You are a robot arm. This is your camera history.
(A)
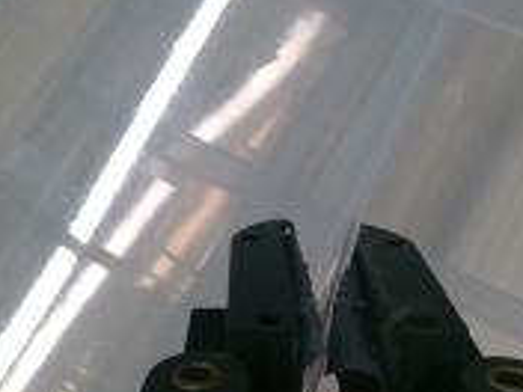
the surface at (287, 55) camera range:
32.2 cm
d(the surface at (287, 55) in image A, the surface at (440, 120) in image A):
8.1 cm
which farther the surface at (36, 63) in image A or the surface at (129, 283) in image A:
the surface at (36, 63) in image A
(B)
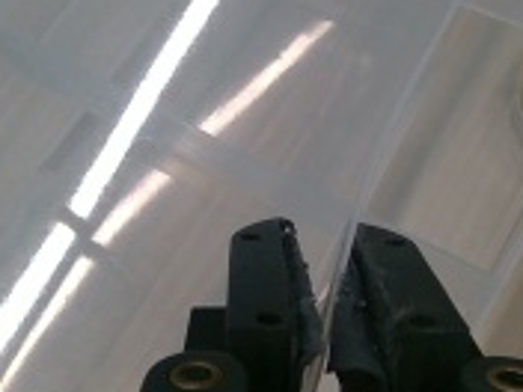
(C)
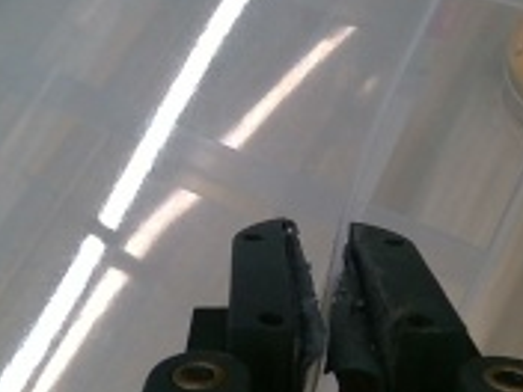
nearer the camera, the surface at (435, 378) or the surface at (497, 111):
the surface at (435, 378)
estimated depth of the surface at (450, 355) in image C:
7.8 cm
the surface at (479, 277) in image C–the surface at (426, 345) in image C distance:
20.8 cm
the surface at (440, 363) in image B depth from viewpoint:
7.8 cm
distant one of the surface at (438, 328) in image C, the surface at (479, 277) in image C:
the surface at (479, 277) in image C
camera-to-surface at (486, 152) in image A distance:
30.4 cm
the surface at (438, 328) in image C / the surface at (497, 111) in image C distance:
25.2 cm
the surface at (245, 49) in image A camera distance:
32.5 cm
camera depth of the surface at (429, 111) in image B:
31.9 cm
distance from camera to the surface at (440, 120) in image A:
31.1 cm
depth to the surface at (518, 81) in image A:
31.5 cm
